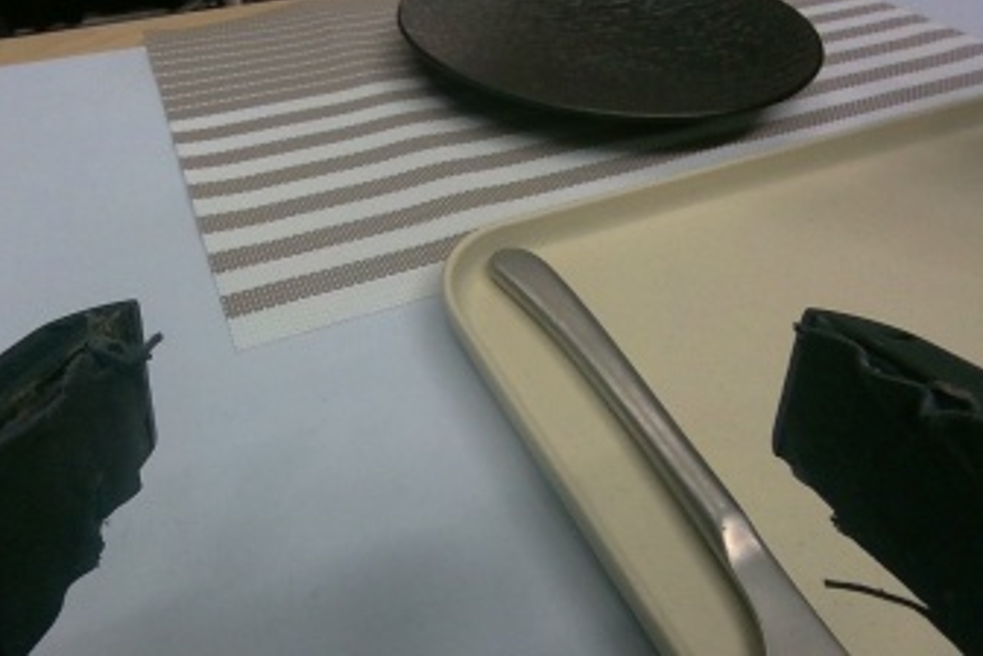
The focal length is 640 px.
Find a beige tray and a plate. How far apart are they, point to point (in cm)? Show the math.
Beige tray: pixel (861, 224), depth: about 23.6 cm
Plate: pixel (624, 36), depth: about 34.3 cm
Difference across the image: about 12.6 cm
Depth difference = 34.3 - 23.6 = 10.7 cm
Distance = sqrt(difference across the image^2 + depth difference^2) = sqrt(12.6^2 + 10.7^2) = 16.5 cm
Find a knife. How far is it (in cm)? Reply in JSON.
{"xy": [794, 628], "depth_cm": 13.4}
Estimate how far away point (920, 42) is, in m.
0.362
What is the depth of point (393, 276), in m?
0.219
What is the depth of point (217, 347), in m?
0.197
